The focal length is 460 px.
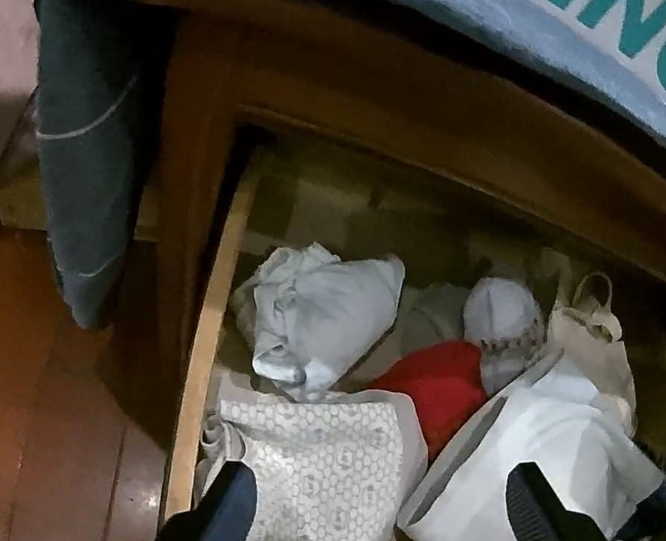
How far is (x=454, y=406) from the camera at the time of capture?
0.237 metres

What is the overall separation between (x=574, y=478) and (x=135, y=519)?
0.420 m

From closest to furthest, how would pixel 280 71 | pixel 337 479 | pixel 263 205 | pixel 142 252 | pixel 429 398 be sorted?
pixel 280 71
pixel 337 479
pixel 429 398
pixel 263 205
pixel 142 252

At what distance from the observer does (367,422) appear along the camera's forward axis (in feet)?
0.629

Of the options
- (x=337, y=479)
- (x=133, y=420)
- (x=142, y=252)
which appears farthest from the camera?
(x=142, y=252)

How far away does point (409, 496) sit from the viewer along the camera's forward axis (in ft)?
0.661

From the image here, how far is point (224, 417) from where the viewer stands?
17.6cm

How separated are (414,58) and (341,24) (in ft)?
0.077

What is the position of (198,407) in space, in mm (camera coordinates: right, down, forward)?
(-57, 55, 179)

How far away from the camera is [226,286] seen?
21.4 centimetres

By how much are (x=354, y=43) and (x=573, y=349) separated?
25.4 cm

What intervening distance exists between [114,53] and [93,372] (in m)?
0.426

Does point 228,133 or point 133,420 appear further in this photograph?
point 133,420

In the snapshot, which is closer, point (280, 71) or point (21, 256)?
point (280, 71)

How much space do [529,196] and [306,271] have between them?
13.2 centimetres

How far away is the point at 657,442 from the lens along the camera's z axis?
0.285 meters

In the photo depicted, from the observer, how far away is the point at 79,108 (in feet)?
0.462

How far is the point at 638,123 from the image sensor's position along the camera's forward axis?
10.3cm

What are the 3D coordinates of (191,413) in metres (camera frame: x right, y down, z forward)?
(-0.060, 0.057, 0.177)

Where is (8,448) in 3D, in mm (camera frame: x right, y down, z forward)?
(-369, 176, 386)

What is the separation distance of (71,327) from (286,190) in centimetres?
33.5

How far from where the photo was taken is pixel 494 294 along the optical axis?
0.264 meters

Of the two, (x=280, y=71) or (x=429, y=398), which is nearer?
(x=280, y=71)
